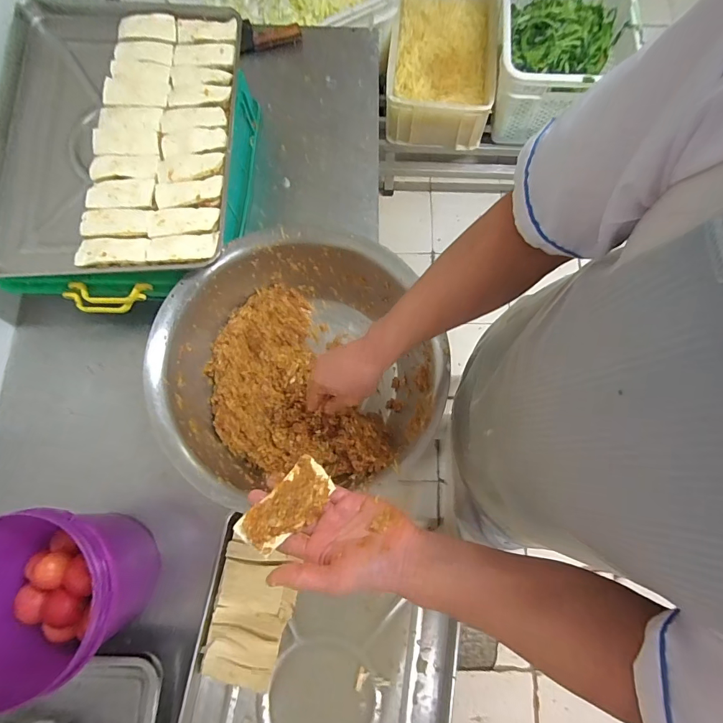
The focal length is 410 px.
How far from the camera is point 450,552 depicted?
40.4 centimetres

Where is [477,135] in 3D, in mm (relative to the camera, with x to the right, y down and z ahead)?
(435, -837, 1510)

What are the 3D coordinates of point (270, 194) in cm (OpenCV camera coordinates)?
(-19.2, -35.7, 89.5)

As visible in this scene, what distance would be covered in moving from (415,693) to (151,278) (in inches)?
31.86

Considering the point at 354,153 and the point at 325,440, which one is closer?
the point at 325,440

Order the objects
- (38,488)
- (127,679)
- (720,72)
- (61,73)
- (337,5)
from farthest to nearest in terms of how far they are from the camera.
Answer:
(337,5) → (61,73) → (38,488) → (127,679) → (720,72)

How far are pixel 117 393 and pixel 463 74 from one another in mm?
1500

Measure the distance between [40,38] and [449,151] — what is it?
126.3 centimetres

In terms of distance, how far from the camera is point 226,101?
77.7 centimetres

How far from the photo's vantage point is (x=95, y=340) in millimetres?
816

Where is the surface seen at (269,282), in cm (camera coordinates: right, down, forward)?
(-17.1, -14.7, 78.2)

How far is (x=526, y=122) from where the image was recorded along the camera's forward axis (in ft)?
4.723

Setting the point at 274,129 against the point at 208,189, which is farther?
the point at 274,129

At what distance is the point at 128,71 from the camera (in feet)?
2.615

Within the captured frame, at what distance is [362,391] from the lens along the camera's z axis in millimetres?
533

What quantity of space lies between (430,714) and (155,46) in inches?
50.72

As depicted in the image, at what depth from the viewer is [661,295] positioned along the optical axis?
24.0cm

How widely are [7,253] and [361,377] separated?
66.8 cm

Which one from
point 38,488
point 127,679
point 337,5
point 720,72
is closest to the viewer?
point 720,72

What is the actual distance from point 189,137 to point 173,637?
0.865m

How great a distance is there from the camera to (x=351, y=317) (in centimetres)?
81.8

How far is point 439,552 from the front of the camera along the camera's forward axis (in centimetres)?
40.4

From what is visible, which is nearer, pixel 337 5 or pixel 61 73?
pixel 61 73
